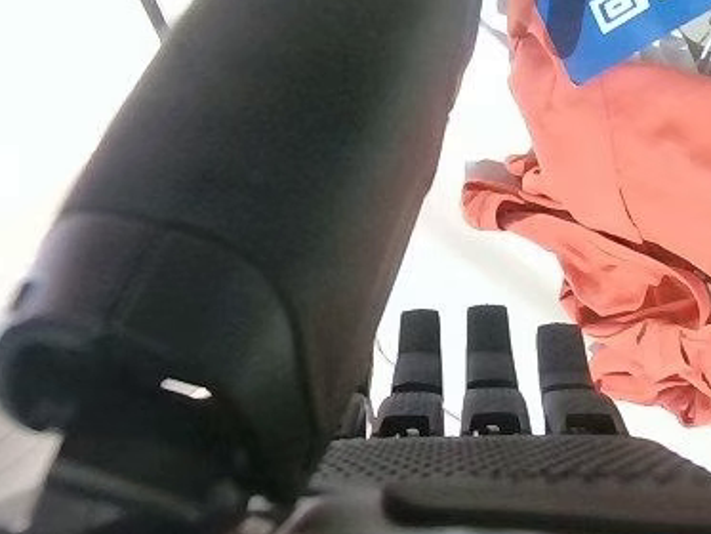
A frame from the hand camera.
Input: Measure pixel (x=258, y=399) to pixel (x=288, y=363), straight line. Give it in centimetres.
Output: 0.4 cm.
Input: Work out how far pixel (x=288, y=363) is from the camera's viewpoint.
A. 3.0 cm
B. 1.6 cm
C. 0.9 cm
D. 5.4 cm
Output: D.
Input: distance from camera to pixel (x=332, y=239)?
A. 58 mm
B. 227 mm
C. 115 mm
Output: A.
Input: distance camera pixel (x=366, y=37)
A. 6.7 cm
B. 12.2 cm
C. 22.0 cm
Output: A.
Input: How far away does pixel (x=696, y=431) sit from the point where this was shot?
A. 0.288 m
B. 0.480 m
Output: B.
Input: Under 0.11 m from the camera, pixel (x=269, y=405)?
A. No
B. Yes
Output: B.
